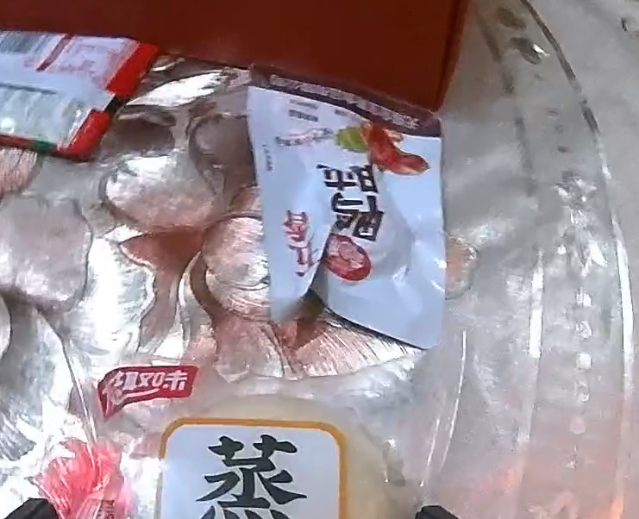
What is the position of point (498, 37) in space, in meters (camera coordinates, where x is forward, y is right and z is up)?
(0.259, 0.078, 0.097)

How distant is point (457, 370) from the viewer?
0.173 meters

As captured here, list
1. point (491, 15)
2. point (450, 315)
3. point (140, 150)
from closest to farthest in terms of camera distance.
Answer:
1. point (450, 315)
2. point (140, 150)
3. point (491, 15)

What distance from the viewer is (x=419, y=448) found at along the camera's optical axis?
0.160m

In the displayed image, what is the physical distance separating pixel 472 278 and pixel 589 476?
0.067m

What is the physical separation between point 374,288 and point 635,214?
0.105 meters

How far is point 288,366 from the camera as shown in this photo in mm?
172

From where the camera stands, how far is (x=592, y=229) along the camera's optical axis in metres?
0.202

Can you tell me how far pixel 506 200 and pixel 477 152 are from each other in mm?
22

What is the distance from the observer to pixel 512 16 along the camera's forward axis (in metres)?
0.270

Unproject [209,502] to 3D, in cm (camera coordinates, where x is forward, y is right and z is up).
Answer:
(11.0, -2.0, -4.4)

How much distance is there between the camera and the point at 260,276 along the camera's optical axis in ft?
0.616

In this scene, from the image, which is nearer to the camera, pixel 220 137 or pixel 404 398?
pixel 404 398

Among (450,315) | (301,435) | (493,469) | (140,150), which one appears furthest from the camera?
(140,150)

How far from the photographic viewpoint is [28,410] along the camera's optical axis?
0.531 ft

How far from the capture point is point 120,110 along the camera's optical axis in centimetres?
22.5

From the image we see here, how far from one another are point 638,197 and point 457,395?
108 millimetres

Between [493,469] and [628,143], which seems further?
[628,143]

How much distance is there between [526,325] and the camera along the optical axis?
0.182 metres

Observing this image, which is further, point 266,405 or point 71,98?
point 71,98

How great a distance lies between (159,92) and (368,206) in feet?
0.325

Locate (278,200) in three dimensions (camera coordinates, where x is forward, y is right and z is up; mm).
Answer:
(177, -11, 16)

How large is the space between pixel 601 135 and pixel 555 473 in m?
0.134
